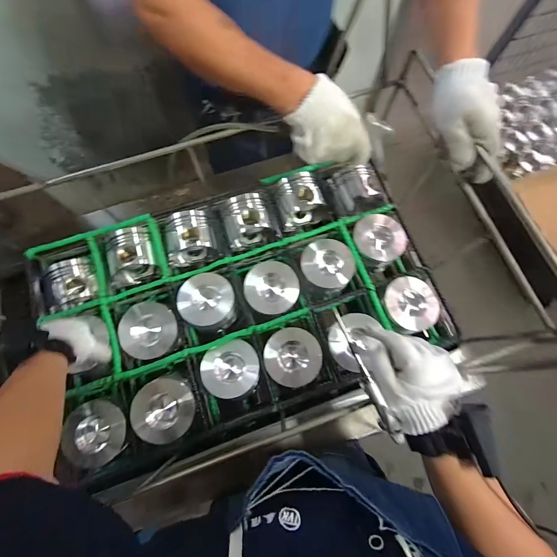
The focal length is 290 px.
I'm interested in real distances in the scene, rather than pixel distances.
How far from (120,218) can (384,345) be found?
619mm

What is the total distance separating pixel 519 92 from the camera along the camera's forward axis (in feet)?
4.440

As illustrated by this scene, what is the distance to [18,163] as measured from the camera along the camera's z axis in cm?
92.0

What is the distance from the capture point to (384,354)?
369mm

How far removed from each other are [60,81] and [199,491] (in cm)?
110.7

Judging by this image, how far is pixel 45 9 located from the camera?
0.701m

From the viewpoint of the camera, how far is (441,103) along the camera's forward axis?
42.8cm

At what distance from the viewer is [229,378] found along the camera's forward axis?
22.19 inches

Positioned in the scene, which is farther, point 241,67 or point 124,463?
point 124,463

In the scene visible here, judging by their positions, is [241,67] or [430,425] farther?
[241,67]

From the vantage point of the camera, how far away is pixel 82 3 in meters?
0.717

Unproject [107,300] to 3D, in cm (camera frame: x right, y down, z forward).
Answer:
(-34.7, 4.4, 58.6)

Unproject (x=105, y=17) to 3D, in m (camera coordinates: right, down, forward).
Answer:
(-0.455, -0.685, 0.758)

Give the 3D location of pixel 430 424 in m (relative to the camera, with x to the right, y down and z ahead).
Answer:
(0.179, 0.172, 0.340)

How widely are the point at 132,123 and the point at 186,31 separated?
2.508 feet

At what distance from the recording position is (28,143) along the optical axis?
0.924 m

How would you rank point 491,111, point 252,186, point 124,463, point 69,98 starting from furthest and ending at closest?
point 69,98, point 252,186, point 124,463, point 491,111

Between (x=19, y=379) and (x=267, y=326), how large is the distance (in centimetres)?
36.6

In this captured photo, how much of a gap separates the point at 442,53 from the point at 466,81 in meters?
0.140

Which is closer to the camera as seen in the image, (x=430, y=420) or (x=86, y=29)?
(x=430, y=420)

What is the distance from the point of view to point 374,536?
1.313 ft

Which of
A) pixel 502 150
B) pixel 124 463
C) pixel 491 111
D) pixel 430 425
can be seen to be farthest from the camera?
pixel 502 150

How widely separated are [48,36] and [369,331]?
1.053 meters
